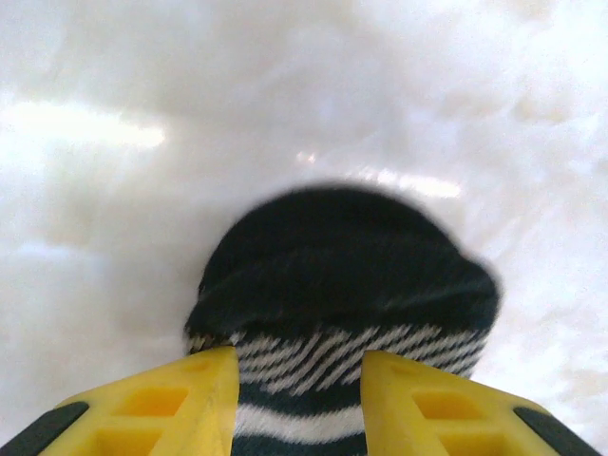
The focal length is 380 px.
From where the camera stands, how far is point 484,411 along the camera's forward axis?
0.207 feet

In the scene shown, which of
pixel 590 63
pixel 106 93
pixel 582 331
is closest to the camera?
pixel 106 93

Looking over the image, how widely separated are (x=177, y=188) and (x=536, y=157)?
4.07 inches

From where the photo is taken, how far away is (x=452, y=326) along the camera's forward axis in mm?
115

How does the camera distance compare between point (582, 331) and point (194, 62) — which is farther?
point (582, 331)

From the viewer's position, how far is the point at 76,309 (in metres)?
0.097

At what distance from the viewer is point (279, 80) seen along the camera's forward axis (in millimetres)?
90

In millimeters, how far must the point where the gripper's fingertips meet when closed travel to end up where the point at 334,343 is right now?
14

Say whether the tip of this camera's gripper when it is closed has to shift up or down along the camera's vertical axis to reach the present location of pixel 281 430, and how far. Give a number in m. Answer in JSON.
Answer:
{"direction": "down", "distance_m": 0.027}

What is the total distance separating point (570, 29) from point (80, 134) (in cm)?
12.9

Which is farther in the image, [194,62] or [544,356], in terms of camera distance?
[544,356]

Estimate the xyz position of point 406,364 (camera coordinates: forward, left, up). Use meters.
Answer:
(0.081, -0.024, -0.029)

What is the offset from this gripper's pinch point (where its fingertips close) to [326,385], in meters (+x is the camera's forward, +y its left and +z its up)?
(0.014, -0.007, -0.010)

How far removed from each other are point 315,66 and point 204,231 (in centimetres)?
5.0

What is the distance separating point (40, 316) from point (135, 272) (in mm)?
27

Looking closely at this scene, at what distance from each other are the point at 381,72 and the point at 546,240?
0.078 m

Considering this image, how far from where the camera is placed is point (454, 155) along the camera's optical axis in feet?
0.344

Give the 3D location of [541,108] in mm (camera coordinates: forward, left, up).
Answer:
(106, -70, 35)

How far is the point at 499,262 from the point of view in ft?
0.392

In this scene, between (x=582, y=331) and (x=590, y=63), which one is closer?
(x=590, y=63)

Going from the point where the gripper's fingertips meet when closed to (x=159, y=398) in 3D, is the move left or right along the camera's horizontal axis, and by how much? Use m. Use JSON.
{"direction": "left", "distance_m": 0.028}

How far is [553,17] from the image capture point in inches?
3.88

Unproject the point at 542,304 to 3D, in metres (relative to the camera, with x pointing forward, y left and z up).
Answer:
(0.129, -0.085, -0.025)

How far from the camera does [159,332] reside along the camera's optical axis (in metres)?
0.104

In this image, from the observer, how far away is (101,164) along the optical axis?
3.46 inches

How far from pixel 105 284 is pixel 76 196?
0.024 m

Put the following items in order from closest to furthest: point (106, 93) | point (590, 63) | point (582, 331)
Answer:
point (106, 93) → point (590, 63) → point (582, 331)
